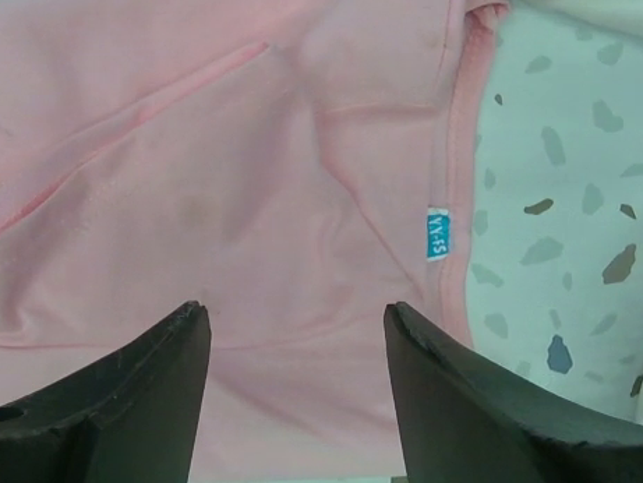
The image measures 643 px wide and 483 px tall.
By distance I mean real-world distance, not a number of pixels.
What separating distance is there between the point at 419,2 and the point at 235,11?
7.8 centimetres

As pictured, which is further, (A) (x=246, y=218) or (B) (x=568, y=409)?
(A) (x=246, y=218)

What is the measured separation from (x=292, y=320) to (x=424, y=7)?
14.9 centimetres

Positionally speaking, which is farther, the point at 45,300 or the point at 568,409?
the point at 45,300

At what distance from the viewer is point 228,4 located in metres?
0.22

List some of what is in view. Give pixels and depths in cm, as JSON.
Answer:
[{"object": "small blue label", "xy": [438, 233], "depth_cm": 25.7}]

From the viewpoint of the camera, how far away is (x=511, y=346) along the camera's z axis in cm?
27.5

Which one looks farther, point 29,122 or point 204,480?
point 204,480

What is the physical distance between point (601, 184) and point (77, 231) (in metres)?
0.24

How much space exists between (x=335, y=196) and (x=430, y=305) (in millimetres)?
70

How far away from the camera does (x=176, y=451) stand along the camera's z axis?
0.365 ft

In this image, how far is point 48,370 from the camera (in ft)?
0.81

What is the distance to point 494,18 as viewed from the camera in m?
0.24

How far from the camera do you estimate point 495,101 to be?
0.813ft

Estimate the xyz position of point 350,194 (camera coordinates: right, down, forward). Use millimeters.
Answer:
(13, -21, 248)

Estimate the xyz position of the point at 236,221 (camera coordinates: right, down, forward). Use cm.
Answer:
(-3.8, -0.9, 24.4)

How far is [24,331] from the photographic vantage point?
0.24 meters

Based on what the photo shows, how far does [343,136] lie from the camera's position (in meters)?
0.24
